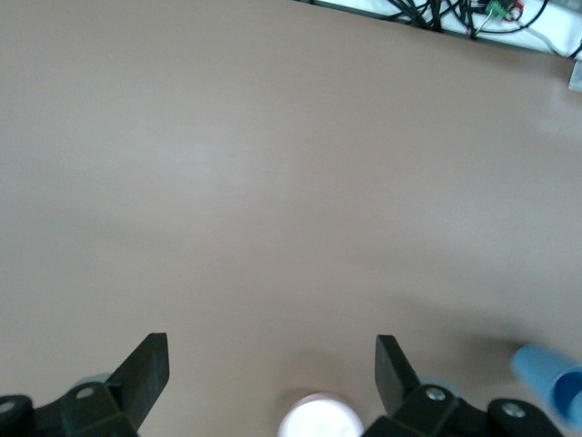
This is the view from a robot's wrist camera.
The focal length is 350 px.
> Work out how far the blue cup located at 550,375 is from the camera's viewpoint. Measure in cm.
47 centimetres
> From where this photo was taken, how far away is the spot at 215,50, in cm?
56 centimetres
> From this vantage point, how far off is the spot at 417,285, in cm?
56 centimetres
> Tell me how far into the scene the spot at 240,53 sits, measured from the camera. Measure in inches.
22 inches
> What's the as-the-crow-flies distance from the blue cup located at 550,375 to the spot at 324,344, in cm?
31 centimetres
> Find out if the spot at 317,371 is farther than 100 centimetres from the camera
no
